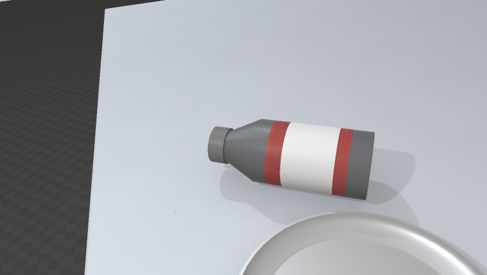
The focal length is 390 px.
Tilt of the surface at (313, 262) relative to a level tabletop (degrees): 0
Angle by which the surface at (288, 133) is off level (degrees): 13
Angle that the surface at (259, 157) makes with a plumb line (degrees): 26
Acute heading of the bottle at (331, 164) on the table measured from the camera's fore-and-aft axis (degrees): 69
